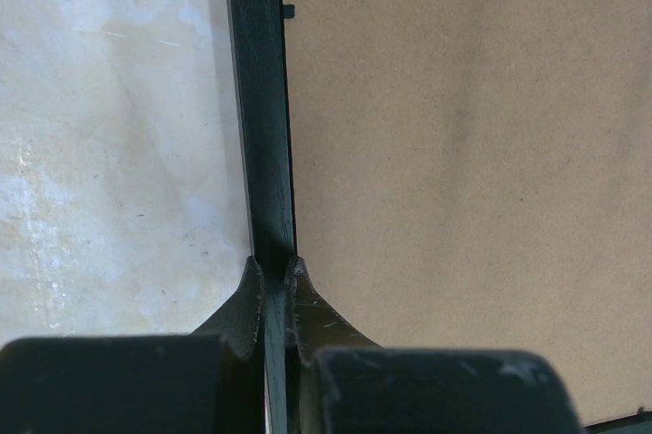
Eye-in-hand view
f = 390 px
| the cardboard at (469, 181) depth from viewpoint | 15.9 cm. |
| side shift to align with the cardboard at (469, 181) | Right: 7.7 cm. |
